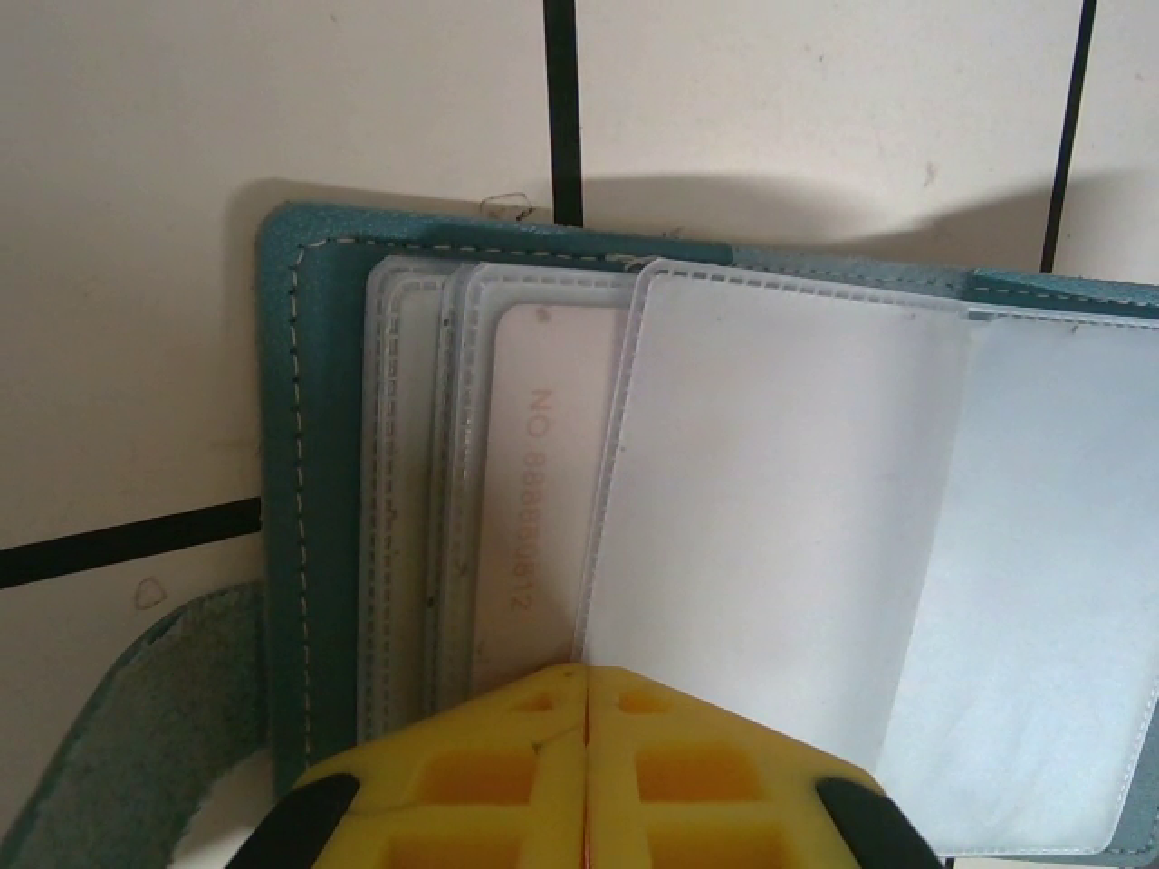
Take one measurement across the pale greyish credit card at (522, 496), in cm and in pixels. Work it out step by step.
Physical size ~ 1.3 cm
Edge pixels: (484, 490), (591, 508)
Apparent size = sqrt((591 - 484)**2 + (508 - 490)**2) = 109 px
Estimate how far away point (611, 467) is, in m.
0.08
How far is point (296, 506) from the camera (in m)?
0.08
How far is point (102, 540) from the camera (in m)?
0.07
